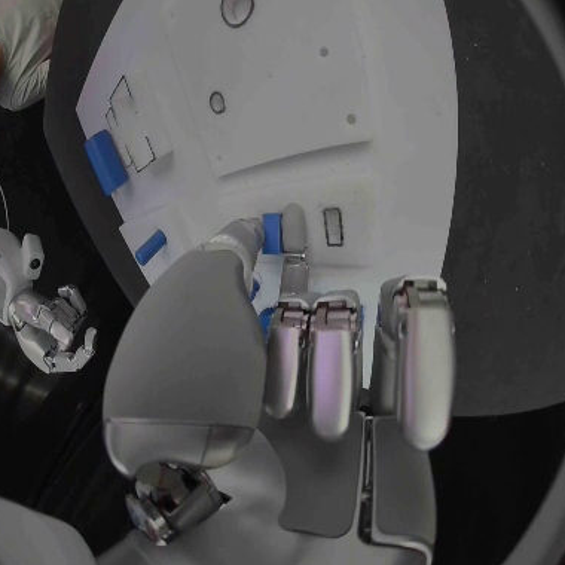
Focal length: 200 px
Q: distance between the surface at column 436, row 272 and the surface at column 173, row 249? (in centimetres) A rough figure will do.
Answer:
25 cm
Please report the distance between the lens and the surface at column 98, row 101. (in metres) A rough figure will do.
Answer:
0.14 m
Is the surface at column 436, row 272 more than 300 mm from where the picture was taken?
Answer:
No
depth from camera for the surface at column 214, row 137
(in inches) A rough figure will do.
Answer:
5 in
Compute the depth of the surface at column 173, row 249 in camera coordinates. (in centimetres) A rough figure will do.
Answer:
21 cm
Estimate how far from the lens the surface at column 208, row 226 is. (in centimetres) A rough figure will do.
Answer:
19 cm
